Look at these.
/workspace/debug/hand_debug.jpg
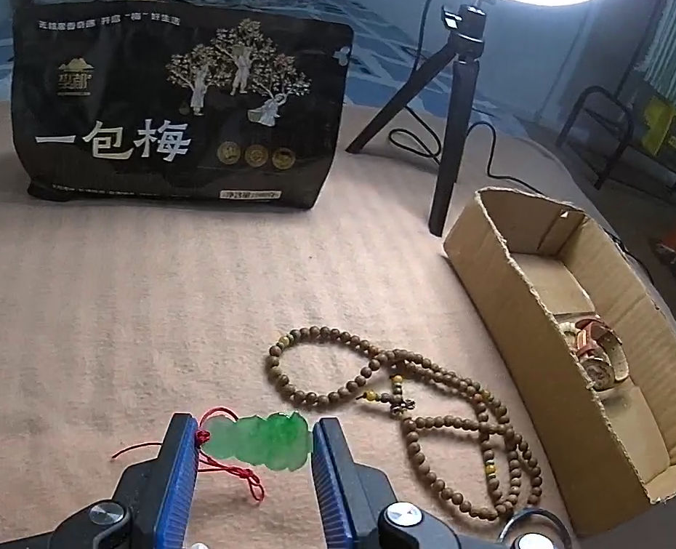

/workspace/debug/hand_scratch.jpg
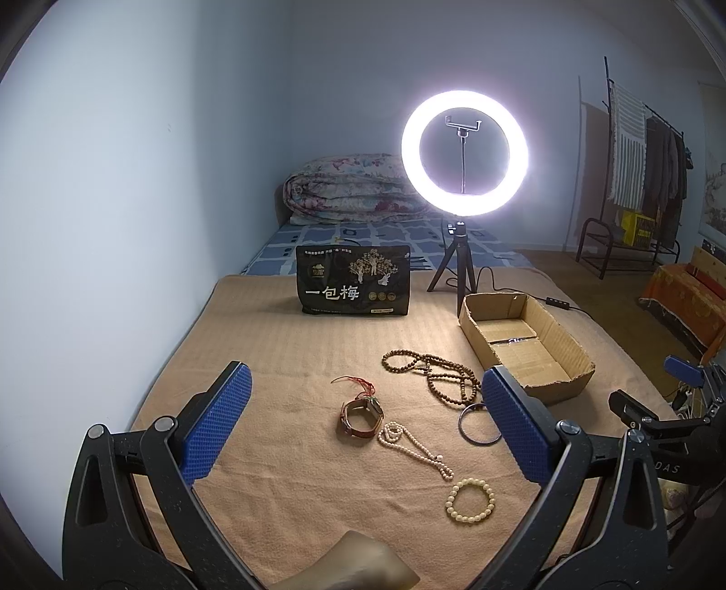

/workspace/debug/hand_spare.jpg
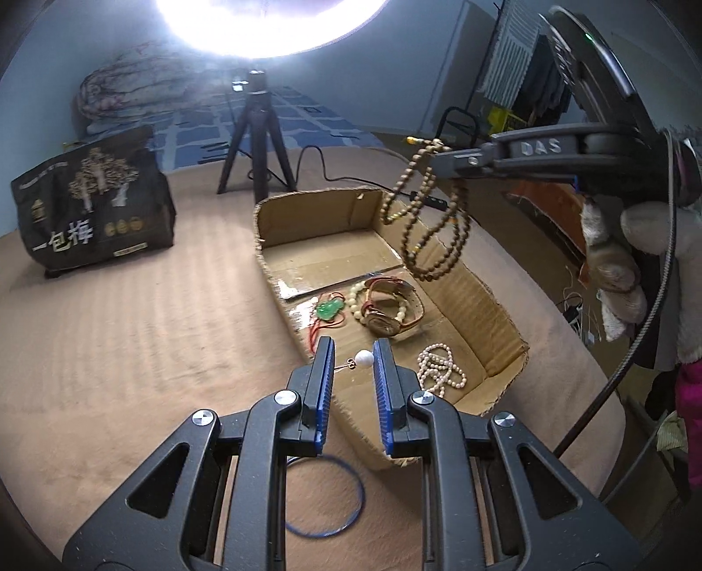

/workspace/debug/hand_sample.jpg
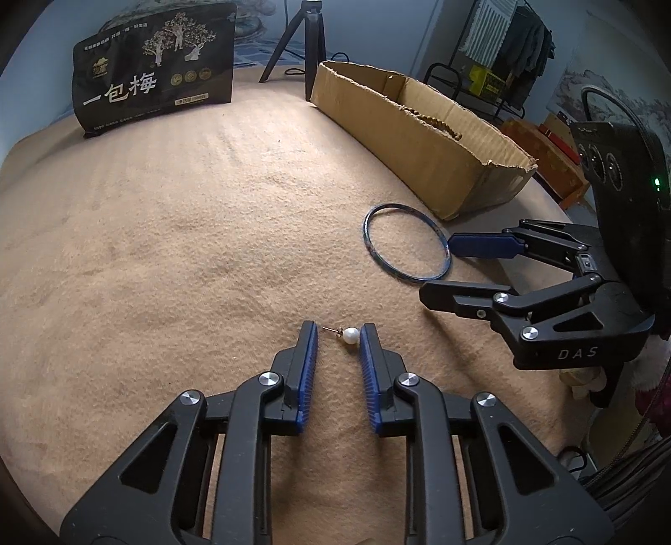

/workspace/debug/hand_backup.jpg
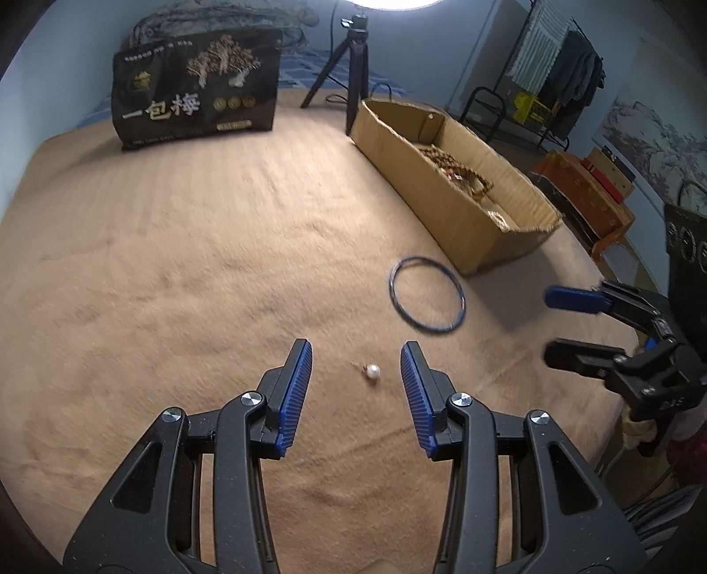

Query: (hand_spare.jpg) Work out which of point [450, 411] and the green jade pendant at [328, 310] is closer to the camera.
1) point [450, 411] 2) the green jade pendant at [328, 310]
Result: 1) point [450, 411]
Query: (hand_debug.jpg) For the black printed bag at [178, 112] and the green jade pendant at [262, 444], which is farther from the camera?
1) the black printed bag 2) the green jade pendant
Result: 1) the black printed bag
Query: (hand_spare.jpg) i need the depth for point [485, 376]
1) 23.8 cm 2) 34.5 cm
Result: 1) 23.8 cm
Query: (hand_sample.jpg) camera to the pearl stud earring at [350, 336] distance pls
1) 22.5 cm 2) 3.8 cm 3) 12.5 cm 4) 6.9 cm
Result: 3) 12.5 cm
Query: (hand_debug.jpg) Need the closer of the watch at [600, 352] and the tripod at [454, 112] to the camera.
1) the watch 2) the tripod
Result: 1) the watch
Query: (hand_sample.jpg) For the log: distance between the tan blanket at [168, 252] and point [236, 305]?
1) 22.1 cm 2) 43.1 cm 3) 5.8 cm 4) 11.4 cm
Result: 3) 5.8 cm
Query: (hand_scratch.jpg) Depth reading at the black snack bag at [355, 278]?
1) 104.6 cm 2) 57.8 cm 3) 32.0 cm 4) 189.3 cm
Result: 2) 57.8 cm
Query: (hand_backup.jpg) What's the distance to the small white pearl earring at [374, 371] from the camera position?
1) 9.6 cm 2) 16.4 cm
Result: 2) 16.4 cm
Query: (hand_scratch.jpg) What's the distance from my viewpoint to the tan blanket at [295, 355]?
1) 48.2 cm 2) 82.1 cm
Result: 1) 48.2 cm
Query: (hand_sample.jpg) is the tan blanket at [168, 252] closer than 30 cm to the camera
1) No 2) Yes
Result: 2) Yes
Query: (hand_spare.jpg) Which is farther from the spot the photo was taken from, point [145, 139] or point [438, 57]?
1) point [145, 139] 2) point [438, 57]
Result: 2) point [438, 57]
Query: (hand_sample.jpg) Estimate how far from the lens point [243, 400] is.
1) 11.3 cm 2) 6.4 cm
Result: 2) 6.4 cm
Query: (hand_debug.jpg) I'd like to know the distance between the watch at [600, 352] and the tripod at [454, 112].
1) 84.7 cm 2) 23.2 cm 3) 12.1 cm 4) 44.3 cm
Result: 2) 23.2 cm
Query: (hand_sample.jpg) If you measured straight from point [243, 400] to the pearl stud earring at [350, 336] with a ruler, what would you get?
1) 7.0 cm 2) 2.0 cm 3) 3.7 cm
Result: 1) 7.0 cm
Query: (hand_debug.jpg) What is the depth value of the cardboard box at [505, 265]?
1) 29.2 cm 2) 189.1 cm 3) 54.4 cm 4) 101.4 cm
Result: 1) 29.2 cm
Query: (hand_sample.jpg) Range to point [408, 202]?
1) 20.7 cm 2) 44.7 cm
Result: 1) 20.7 cm
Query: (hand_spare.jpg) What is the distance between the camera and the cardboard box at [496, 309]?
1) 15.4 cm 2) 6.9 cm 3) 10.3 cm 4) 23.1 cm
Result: 4) 23.1 cm
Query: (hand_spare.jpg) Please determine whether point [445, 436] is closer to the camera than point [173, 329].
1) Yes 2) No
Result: 1) Yes
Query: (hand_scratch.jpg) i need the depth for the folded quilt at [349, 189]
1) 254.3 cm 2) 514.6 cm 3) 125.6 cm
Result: 3) 125.6 cm
